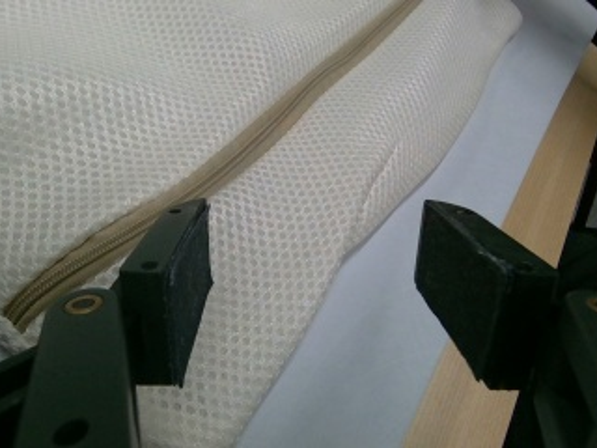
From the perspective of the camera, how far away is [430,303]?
0.10 meters

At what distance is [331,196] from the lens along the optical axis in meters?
0.18

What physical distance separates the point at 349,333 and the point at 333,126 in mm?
99

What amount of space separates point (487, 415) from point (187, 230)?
177mm

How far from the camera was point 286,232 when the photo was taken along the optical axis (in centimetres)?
16.4

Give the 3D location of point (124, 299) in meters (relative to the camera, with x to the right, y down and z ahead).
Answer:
(-0.032, 0.014, 0.072)

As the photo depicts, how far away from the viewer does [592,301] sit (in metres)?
0.07

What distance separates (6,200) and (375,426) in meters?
0.16

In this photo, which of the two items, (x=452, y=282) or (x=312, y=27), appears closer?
(x=452, y=282)

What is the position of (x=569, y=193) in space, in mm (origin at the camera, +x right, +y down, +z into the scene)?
(197, -23, 306)

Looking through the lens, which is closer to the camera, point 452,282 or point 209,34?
point 452,282

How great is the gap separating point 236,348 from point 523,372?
95mm

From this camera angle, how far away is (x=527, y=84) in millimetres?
305

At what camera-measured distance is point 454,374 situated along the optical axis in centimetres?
18.9

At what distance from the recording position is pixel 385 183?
196mm

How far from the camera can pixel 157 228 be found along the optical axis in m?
0.09

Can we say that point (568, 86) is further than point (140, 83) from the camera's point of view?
Yes

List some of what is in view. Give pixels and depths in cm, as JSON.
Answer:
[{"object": "zipper", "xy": [252, 154], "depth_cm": 17.7}]
